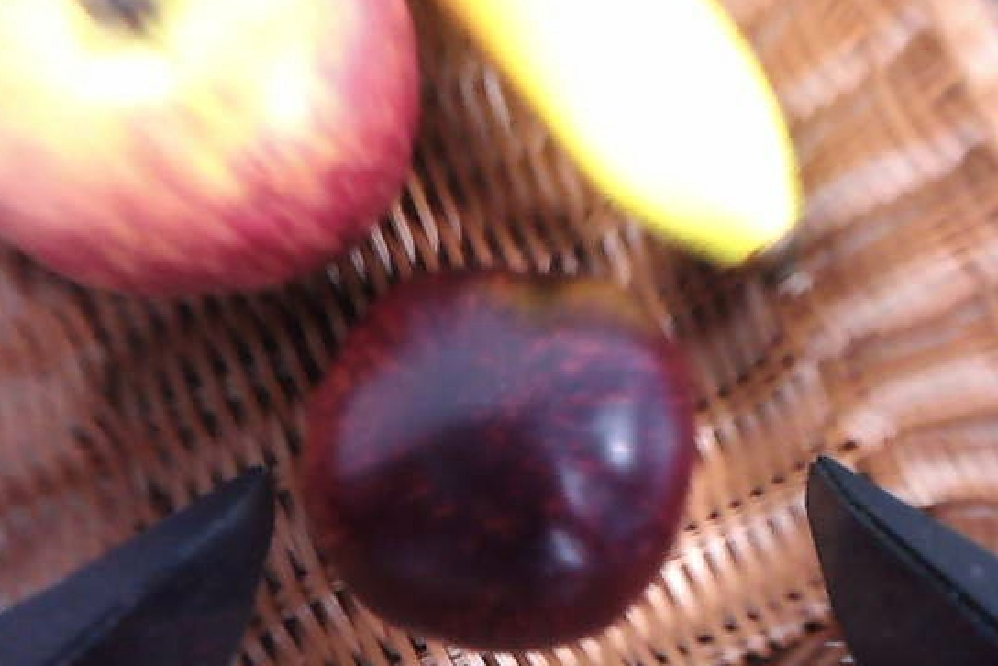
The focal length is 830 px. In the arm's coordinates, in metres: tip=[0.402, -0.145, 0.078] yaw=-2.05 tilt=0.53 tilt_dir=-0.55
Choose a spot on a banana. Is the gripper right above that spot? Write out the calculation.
Banana: at (586, 46)
Spot straight below the gripper: (550, 485)
Gap right in the image ≈ 0.006 m
Gap up in the image ≈ 0.069 m
Image right, in the arm's axes = (cos(yaw), sin(yaw)) = (cos(-2.05), sin(-2.05)) = (-0.461, -0.887)
Image up, in the arm's axes = (-sin(yaw), cos(yaw)) = (0.887, -0.461)
Move = gap right * image right + gap up * image up = 0.006 * (-0.461, -0.887) + 0.069 * (0.887, -0.461) = (0.058, -0.037) m
New position = tip + move = (0.402, -0.145) + (0.058, -0.037) = (0.460, -0.182) m
Length of the move = sqrt(0.058^2 + (-0.037)^2) = 0.069 m
Lined up (within 0.02 m)? 0.069 >= 0.02, so no
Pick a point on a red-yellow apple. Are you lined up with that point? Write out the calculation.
Red-yellow apple: at (166, 57)
Spot straight below the gripper: (550, 485)
Gap right in the image ≈ -0.049 m
Gap up in the image ≈ 0.053 m
Image right, in the arm's axes = (cos(yaw), sin(yaw)) = (cos(-2.05), sin(-2.05)) = (-0.461, -0.887)
Image up, in the arm's axes = (-sin(yaw), cos(yaw)) = (0.887, -0.461)
Move = gap right * image right + gap up * image up = -0.049 * (-0.461, -0.887) + 0.053 * (0.887, -0.461) = (0.070, 0.019) m
New position = tip + move = (0.402, -0.145) + (0.070, 0.019) = (0.472, -0.126) m
Length of the move = sqrt(0.070^2 + 0.019^2) = 0.073 m
Lined up (within 0.02 m)? 0.073 >= 0.02, so no
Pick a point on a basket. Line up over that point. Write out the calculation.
Basket: at (898, 266)
Spot straight below the gripper: (550, 485)
Gap right in the image ≈ 0.063 m
Gap up in the image ≈ 0.036 m
Image right, in the arm's axes = (cos(yaw), sin(yaw)) = (cos(-2.05), sin(-2.05)) = (-0.461, -0.887)
Image up, in the arm's axes = (-sin(yaw), cos(yaw)) = (0.887, -0.461)
Move = gap right * image right + gap up * image up = 0.063 * (-0.461, -0.887) + 0.036 * (0.887, -0.461) = (0.003, -0.072) m
New position = tip + move = (0.402, -0.145) + (0.003, -0.072) = (0.405, -0.217) m
Length of the move = sqrt(0.003^2 + (-0.072)^2) = 0.072 m
Lined up already (within 0.02 m)? 0.072 >= 0.02, so no
